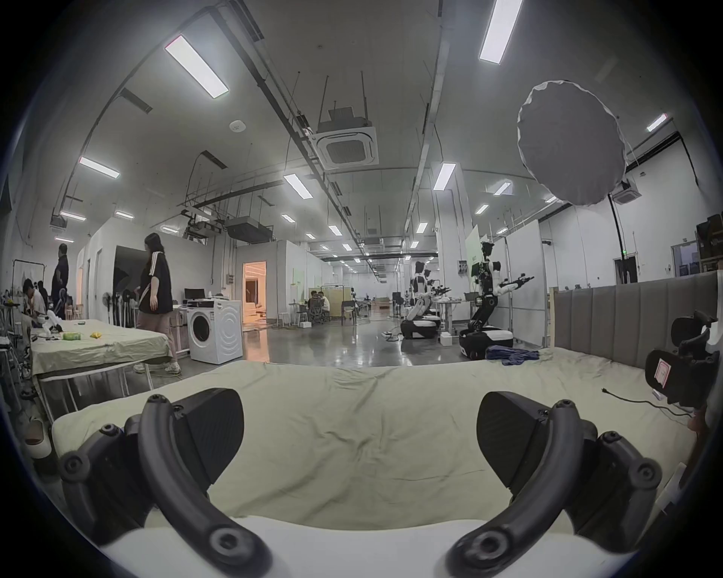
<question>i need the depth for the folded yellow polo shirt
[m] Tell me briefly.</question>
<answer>This image doesn't seem to have a folded yellow polo shirt in it.</answer>
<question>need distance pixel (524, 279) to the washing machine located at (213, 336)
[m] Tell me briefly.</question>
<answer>It's about 4.06 m.</answer>
